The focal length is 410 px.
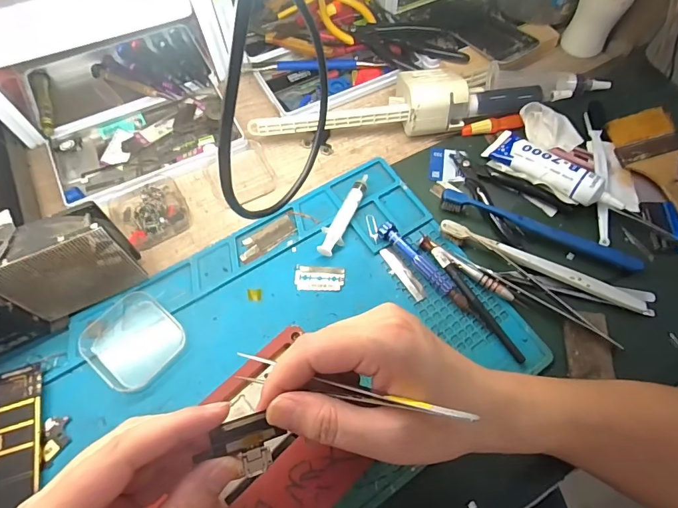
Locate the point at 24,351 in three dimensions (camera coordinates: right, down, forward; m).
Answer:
(-0.246, 0.076, 0.339)

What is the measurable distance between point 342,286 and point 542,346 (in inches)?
6.84

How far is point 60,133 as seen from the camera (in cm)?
43.7

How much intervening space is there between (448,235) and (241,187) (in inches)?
8.14

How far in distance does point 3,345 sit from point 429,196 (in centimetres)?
37.1

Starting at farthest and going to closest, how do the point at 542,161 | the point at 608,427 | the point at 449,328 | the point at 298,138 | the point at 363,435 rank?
the point at 298,138, the point at 542,161, the point at 449,328, the point at 608,427, the point at 363,435

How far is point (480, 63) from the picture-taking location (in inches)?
17.87

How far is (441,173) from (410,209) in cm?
5.6

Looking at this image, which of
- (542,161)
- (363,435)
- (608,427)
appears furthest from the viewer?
(542,161)

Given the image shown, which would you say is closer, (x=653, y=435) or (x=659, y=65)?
(x=653, y=435)

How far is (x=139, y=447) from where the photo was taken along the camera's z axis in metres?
0.18

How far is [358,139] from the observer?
44.1cm

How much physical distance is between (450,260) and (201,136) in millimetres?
288

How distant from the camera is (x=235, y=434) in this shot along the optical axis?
205 millimetres

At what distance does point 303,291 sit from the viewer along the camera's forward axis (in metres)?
0.36

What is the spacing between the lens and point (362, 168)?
413mm

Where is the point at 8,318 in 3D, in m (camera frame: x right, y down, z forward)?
(-0.234, 0.046, 0.308)

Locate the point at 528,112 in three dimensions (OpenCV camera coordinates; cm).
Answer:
(19.9, -14.8, 41.7)

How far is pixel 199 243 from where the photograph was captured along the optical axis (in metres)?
0.39

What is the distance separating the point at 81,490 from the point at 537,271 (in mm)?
342

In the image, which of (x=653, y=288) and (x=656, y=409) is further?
(x=653, y=288)

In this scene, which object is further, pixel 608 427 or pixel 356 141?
pixel 356 141

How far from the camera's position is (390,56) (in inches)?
18.81
